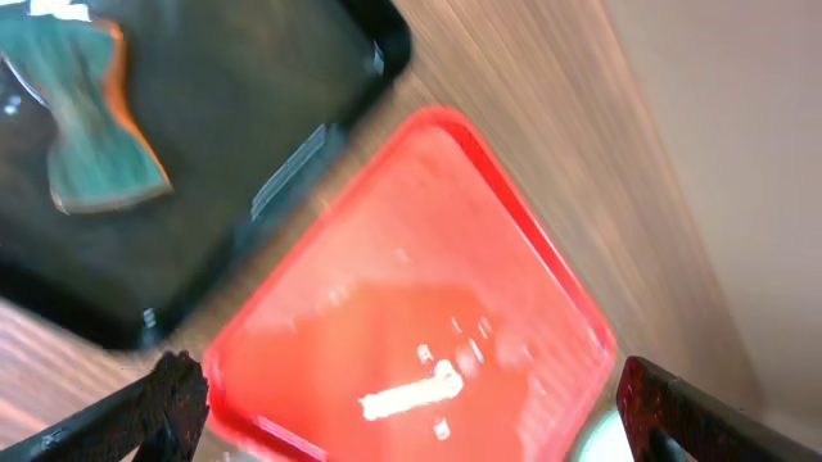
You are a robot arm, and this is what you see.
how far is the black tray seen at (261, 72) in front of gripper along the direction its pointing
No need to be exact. ~22 centimetres
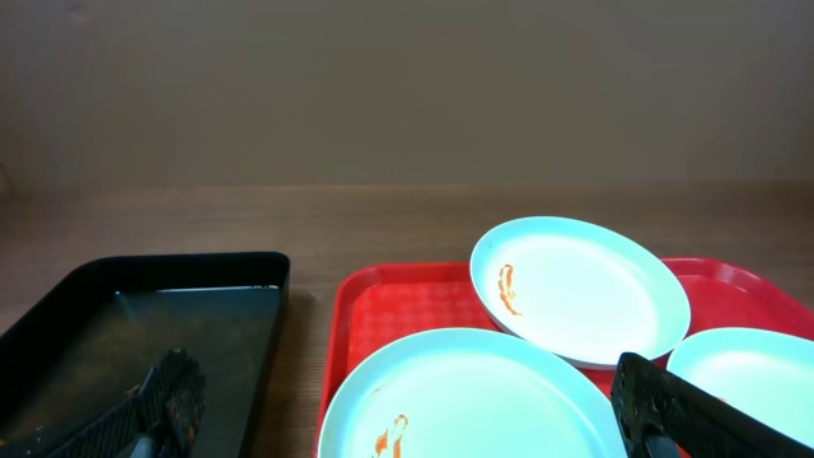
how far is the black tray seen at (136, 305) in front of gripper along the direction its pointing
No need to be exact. ~23 centimetres
